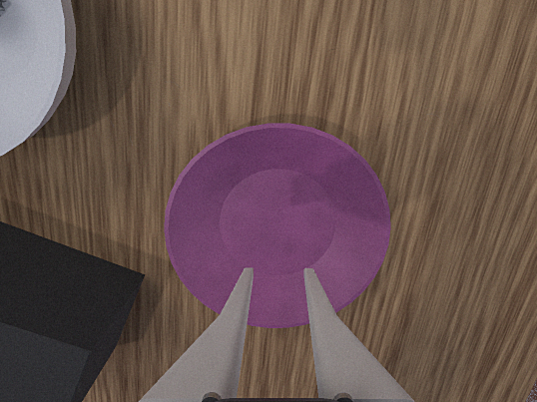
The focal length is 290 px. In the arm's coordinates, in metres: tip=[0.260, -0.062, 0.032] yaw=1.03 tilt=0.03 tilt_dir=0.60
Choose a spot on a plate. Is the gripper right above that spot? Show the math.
Plate: pixel (276, 220)
Where the gripper would land: (276, 216)
Error right in the picture: about 0.000 m
Error up in the picture: about -0.004 m
Picture right, in the arm's axes = (cos(yaw), sin(yaw)) = (cos(1.03), sin(1.03)) = (0.515, 0.857)
Picture up, in the arm's axes = (-sin(yaw), cos(yaw)) = (-0.857, 0.515)
Move = error right * picture right + error up * picture up = 0.000 * (0.515, 0.857) + (-0.004) * (-0.857, 0.515) = (0.003, -0.002) m
New position = tip + move = (0.260, -0.062) + (0.003, -0.002) = (0.263, -0.064) m
Length of the move = sqrt(0.003^2 + (-0.002)^2) = 0.004 m
Lined up (within 0.02 m)? 0.004 < 0.02, so yes
